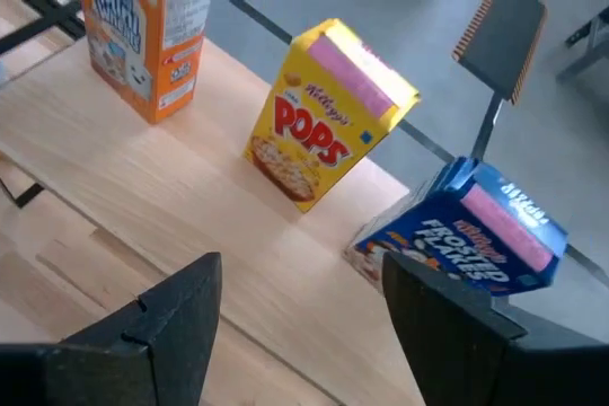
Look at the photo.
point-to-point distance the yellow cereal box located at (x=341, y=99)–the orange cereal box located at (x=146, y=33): 12 cm
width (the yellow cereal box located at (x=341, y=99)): 7 cm
